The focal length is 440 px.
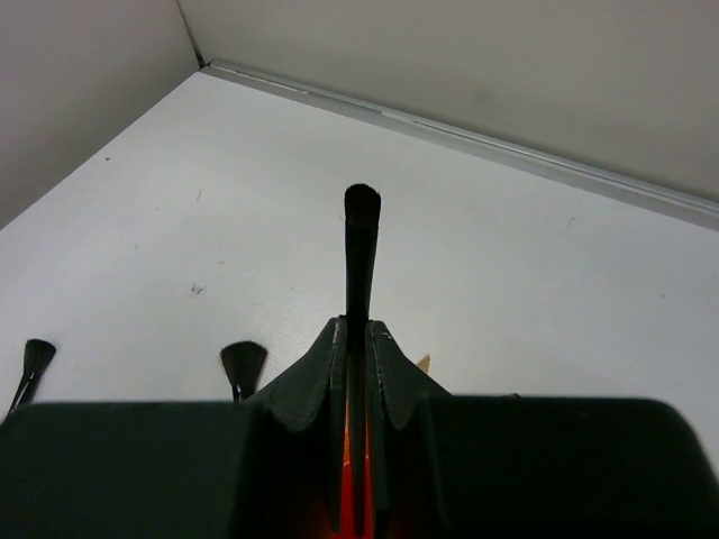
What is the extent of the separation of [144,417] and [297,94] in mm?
644

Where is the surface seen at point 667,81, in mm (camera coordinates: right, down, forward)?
(276, -165, 387)

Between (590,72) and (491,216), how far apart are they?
0.16 meters

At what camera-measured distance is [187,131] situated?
1.932 ft

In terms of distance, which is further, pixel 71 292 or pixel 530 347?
pixel 71 292

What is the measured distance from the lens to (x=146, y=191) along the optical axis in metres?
0.53

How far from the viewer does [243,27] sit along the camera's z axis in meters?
0.64

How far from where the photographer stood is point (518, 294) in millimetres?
388

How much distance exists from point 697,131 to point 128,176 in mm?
615

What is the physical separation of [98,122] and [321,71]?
34.2 cm

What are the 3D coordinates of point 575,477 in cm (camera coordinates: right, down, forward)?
(1.5, 1.4, 3.0)

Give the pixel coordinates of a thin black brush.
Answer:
(360,240)

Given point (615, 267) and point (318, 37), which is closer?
point (615, 267)

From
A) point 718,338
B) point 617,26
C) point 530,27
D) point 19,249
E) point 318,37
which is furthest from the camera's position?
point 318,37

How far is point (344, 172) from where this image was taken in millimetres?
504

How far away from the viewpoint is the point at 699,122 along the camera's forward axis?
0.40 m

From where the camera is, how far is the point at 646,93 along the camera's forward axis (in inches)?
15.87

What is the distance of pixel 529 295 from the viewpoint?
38.6 cm
